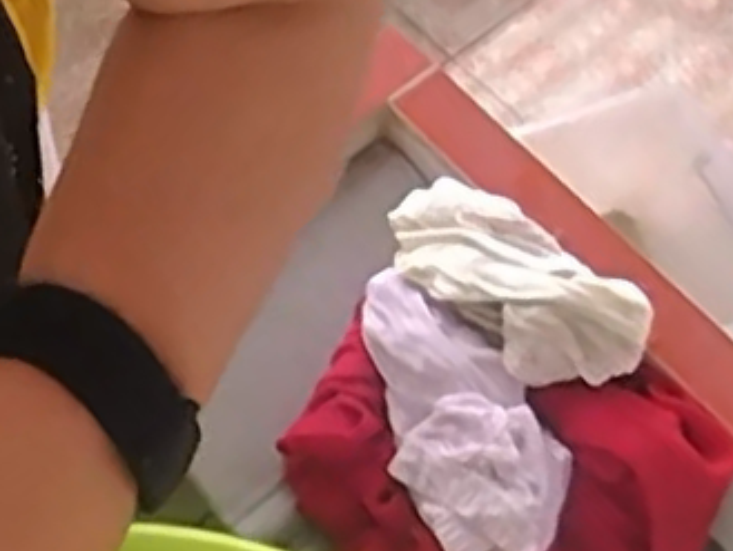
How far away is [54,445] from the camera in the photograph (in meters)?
0.290

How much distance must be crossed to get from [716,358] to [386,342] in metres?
0.149

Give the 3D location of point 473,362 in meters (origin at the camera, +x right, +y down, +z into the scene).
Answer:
(0.046, 0.038, 0.547)

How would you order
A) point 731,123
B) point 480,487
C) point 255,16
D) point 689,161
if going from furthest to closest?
point 731,123
point 689,161
point 480,487
point 255,16

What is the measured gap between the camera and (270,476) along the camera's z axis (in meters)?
0.578

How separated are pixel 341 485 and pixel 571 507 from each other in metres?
0.100

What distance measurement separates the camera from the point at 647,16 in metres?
1.513

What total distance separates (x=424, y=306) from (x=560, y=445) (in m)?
0.083

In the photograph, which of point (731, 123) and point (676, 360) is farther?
point (731, 123)

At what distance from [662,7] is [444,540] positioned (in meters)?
1.124

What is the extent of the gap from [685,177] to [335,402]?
812 millimetres

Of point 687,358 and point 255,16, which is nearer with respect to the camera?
point 255,16

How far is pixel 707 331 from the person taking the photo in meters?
0.579

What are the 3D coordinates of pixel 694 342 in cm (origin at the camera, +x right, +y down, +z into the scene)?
(14.7, 3.0, 57.5)

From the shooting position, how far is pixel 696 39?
1.499 meters

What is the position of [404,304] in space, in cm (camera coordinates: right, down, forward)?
(1.7, 1.3, 55.8)

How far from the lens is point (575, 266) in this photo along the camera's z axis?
543 millimetres

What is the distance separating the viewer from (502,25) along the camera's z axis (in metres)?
1.484

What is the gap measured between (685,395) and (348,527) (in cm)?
15.9

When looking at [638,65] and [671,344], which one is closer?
[671,344]

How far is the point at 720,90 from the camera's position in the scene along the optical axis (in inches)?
58.23

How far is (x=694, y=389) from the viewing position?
573 mm

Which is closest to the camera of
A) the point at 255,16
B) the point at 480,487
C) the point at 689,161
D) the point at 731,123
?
the point at 255,16
